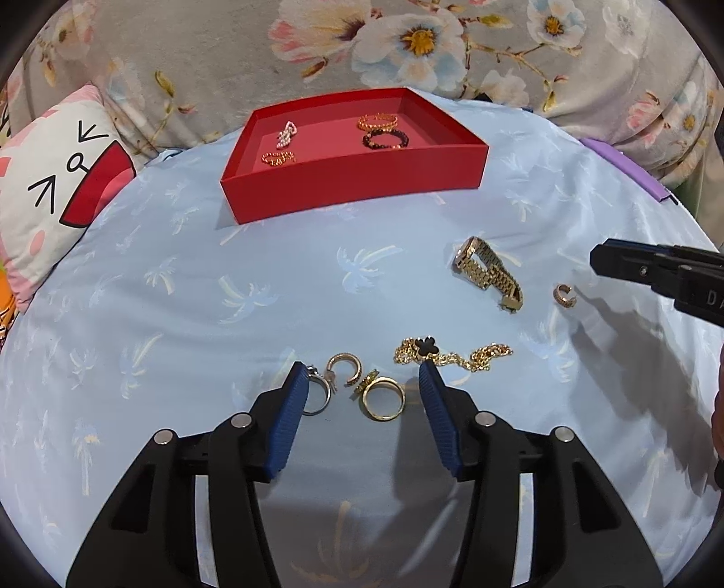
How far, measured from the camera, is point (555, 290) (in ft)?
0.518

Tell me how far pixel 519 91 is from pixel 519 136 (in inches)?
8.95

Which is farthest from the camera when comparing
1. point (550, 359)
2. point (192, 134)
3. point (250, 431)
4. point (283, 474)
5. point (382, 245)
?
point (192, 134)

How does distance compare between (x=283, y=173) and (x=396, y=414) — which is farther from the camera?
(x=283, y=173)

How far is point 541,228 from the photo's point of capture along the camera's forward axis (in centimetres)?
20.6

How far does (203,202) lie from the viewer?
0.270 meters

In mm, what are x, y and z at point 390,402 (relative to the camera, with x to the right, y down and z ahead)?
(13, 51, 122)

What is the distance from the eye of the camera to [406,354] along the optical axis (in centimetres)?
13.9

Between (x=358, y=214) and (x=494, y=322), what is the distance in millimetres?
139

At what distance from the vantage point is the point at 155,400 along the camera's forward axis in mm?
121

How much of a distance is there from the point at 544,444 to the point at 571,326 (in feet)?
0.364

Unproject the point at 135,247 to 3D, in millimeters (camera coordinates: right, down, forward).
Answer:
(-251, -50, 229)

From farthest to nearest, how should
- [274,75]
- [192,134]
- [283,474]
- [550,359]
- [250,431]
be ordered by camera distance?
[192,134], [274,75], [550,359], [283,474], [250,431]

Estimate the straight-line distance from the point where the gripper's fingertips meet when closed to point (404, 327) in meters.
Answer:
0.034

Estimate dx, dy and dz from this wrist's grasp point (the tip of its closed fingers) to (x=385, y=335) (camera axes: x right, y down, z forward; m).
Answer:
(0.013, -0.012, 0.017)

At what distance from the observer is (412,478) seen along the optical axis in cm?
9.7

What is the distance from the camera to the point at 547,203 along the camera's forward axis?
9.22 inches

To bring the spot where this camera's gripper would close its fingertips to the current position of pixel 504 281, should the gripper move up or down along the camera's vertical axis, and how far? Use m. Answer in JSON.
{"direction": "up", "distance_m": 0.042}

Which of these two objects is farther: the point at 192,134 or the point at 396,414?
the point at 192,134

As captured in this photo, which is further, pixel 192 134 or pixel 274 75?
pixel 192 134

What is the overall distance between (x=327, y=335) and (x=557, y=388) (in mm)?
130

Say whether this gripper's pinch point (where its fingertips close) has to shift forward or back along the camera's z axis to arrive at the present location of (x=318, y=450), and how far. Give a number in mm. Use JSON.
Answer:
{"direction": "back", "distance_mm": 23}

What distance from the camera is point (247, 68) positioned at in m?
0.342

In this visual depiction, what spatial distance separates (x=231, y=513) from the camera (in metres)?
0.042

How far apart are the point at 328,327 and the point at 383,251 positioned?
0.232ft

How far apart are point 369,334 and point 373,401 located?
0.125 ft

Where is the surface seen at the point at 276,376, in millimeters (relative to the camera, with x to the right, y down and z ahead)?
(-44, 43, 133)
